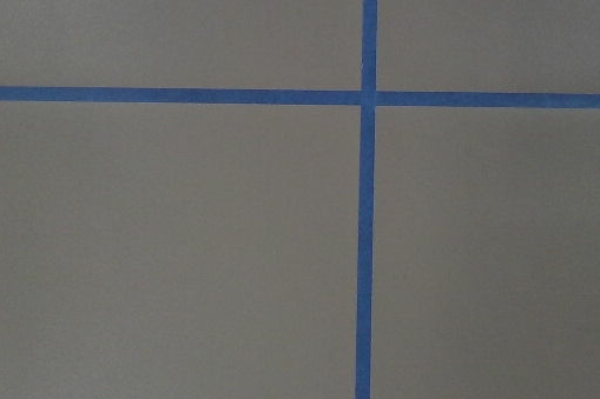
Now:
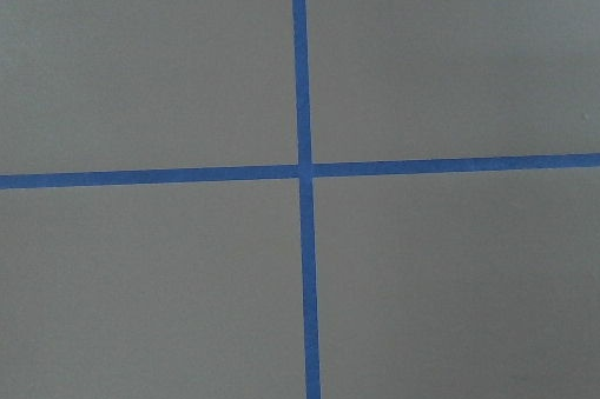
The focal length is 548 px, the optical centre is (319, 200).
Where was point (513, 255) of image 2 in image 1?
[586, 201]
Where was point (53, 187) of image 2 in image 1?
[101, 102]
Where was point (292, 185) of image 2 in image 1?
[353, 112]
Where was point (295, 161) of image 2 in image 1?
[357, 88]
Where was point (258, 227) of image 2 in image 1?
[315, 156]
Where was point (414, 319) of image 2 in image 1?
[475, 262]
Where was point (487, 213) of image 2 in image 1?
[562, 154]
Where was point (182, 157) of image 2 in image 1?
[237, 76]
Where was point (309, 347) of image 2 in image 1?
[362, 285]
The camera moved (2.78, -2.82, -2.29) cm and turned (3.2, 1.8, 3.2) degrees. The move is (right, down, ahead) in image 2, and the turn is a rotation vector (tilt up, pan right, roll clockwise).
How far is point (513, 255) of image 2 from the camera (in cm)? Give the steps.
Same point in image 1: (586, 201)
Lens distortion: small
Corrected for the turn = (586, 201) rotated by (-3.2, -1.8, -3.2) degrees = (566, 217)
Parallax in x = 566 - 513 = 53 px
Pixels from centre = 566 - 319 = 247 px
Depth = (focal length · move right - pixels from centre · move ahead) / parallax = (548 · 2.78 - 247 · (-2.29)) / 53 = (1523.44 - (-565.63)) / 53 = 2089.07 / 53 = 39.4 cm
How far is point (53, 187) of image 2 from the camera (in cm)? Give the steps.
Same point in image 1: (101, 102)
Lens distortion: small
Corrected for the turn = (101, 102) rotated by (-3.2, -1.8, -3.2) degrees = (78, 145)
Parallax in y = 145 - 187 = -42 px
Pixels from centre = 145 - 200 = -55 px
Depth = (focal length · move down - pixels from centre · move ahead) / parallax = (548 · (-2.82) - (-55) · (-2.29)) / (-42) = (-1545.36 - 125.95) / (-42) = -1671.31 / (-42) = 39.8 cm
